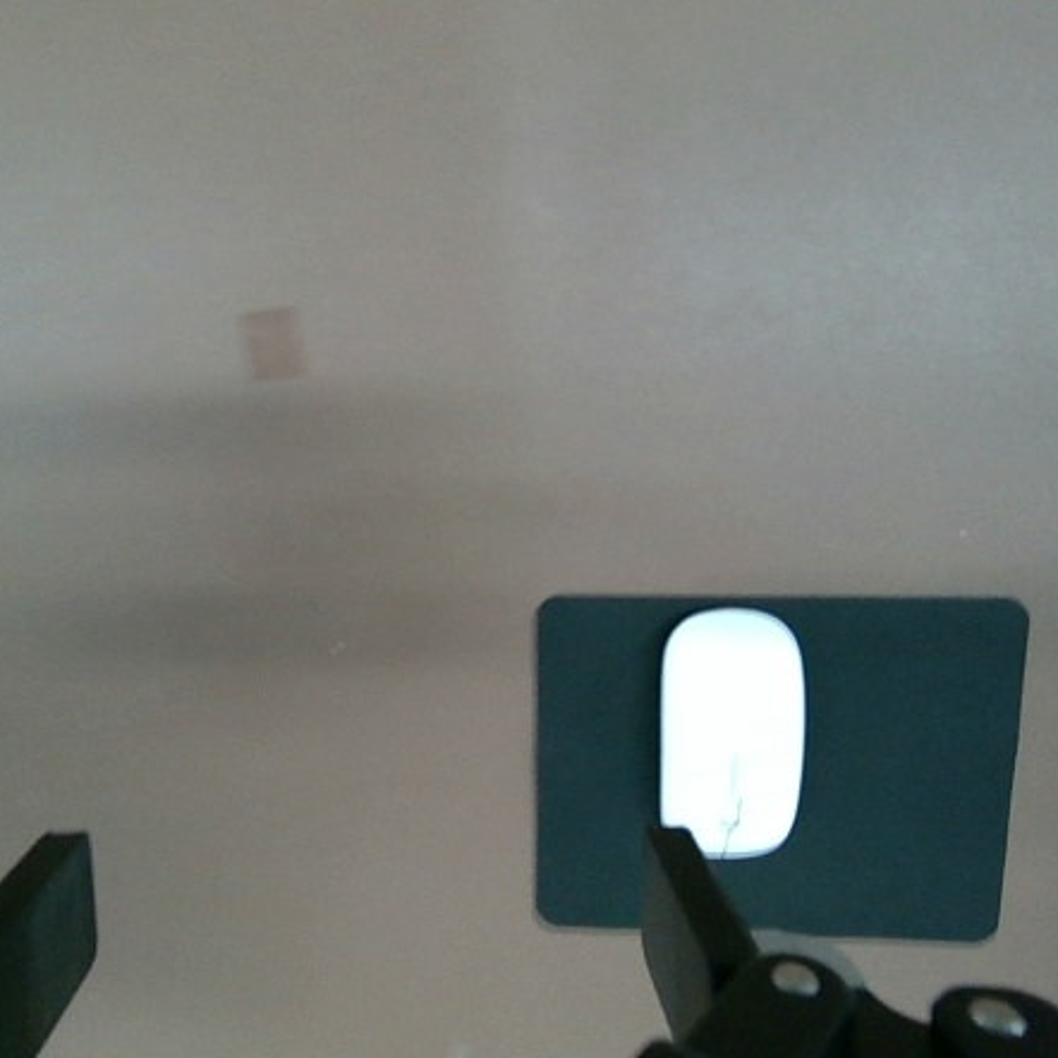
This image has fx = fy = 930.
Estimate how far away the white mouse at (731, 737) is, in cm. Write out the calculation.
True size ≈ 11.4 cm
Endpoints: (729, 858), (734, 609)
Size in pixels = √((734 - 729)² + (858 - 609)²) = 249 px
Distance from the camera = focal length · true size / size in pixels = 930 · 11.4 / 249 = 42.6 cm
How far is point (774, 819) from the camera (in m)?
0.407
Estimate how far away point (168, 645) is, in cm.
43.0
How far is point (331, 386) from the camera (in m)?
0.399
